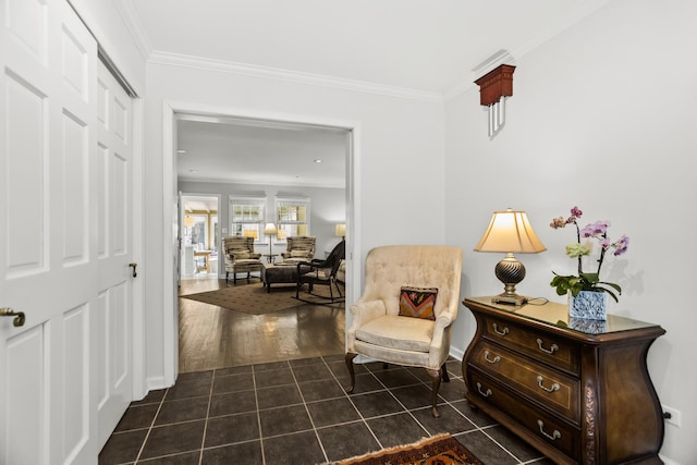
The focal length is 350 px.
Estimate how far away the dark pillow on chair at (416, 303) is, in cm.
279.3
